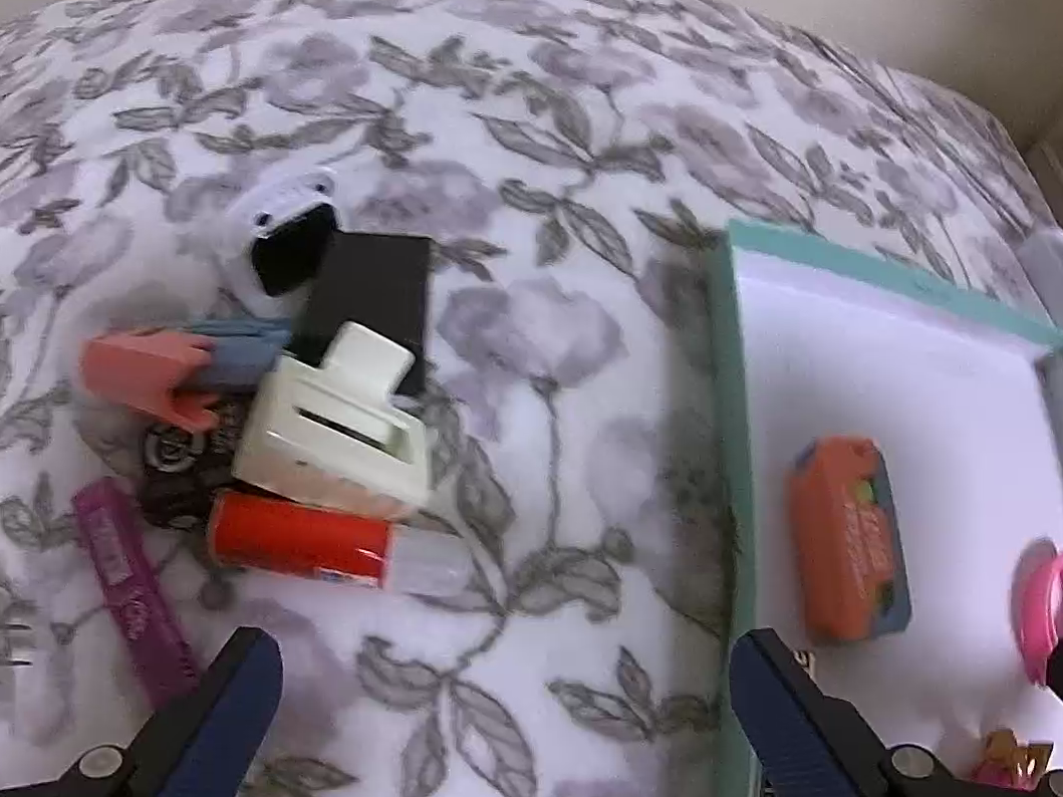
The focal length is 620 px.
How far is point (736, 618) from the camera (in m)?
0.17
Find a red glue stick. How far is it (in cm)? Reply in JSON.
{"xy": [313, 546], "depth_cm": 16.3}
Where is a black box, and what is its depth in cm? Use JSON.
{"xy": [367, 301], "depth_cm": 18.7}
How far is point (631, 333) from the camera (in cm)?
22.4
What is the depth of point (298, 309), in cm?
21.6
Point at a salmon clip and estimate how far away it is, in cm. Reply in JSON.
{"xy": [153, 379], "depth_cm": 14.8}
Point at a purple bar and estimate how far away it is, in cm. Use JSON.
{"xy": [134, 581], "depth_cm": 16.5}
